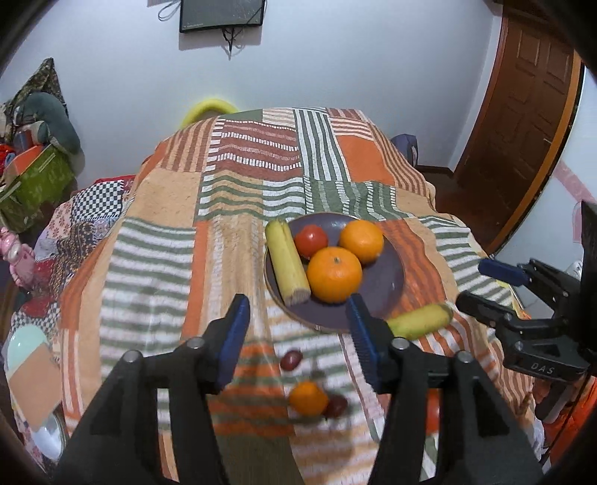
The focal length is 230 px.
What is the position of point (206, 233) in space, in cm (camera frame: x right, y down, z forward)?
(-14.0, -1.1, 32.6)

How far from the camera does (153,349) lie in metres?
0.203

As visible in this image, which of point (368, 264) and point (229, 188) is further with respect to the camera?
point (229, 188)

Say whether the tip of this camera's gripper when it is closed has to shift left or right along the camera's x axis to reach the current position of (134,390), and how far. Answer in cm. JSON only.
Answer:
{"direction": "left", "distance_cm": 5.2}

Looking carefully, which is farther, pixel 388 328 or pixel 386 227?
pixel 386 227

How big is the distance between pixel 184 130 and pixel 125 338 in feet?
1.413

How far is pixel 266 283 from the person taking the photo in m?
0.283

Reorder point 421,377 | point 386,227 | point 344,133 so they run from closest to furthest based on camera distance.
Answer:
point 421,377 < point 386,227 < point 344,133

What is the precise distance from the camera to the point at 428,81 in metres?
1.144

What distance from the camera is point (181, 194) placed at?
1.142 ft

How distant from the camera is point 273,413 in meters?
0.174

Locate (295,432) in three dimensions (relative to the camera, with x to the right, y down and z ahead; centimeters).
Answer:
(-0.3, 18.0, 15.8)

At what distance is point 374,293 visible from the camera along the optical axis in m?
0.287

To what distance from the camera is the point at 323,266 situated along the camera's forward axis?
25.4 centimetres

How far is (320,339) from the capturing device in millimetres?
237

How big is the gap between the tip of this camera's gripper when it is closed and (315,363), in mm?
130

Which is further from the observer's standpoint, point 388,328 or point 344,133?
point 344,133

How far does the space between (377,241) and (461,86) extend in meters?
1.974

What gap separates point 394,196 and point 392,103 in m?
1.217

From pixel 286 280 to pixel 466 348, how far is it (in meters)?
0.258

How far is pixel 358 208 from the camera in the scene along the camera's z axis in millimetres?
422

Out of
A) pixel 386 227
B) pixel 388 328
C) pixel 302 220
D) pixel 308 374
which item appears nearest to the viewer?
pixel 388 328

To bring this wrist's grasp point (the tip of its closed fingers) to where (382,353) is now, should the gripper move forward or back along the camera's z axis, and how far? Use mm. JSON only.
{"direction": "back", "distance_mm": 61}

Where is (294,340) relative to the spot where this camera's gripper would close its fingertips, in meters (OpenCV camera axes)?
(-0.004, 0.074, 0.105)

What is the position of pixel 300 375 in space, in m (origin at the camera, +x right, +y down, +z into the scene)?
(0.002, 0.138, 0.207)

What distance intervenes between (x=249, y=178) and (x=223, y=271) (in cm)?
18.8

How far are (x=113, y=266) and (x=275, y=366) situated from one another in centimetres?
23.7
